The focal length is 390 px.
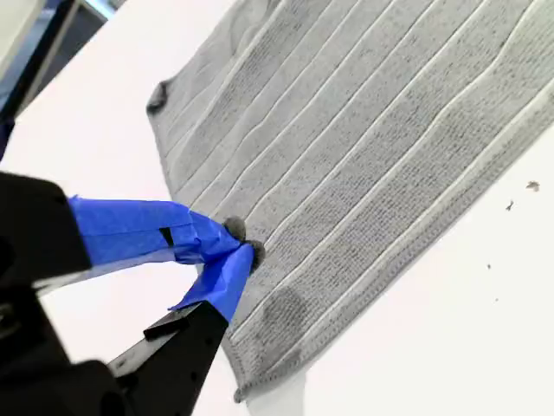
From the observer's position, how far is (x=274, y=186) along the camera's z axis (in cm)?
18.3

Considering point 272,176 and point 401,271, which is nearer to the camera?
point 401,271

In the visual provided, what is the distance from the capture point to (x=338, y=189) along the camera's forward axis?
160 mm

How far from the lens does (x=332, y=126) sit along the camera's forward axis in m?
0.173

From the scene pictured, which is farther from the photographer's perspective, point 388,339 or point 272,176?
point 272,176

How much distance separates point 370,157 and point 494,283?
0.208ft

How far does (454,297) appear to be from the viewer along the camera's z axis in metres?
0.122

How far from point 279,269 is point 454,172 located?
0.078m

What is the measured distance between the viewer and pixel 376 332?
5.27 inches

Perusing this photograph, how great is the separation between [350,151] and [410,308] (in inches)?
2.62

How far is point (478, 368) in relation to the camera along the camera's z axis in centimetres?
11.2

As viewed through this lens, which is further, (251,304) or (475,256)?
(251,304)

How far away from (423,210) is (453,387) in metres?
0.056

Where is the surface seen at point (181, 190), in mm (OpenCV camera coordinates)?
(-60, -11, 239)

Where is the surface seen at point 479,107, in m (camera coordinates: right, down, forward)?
(0.068, -0.034, 0.134)

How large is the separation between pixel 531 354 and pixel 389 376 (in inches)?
1.63

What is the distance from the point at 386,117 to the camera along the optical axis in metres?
0.155

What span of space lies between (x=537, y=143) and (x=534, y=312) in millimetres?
51

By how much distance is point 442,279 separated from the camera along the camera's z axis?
126 mm

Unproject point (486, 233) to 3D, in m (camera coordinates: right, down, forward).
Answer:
(0.064, 0.008, 0.121)

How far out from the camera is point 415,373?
0.400 ft
